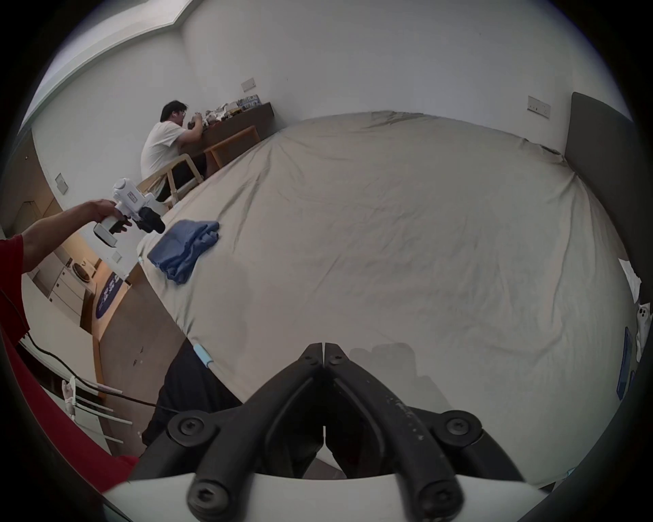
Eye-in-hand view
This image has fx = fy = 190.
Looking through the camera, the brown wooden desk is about 1.273 m away.
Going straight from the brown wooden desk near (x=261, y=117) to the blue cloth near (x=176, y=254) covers 1.516 m.
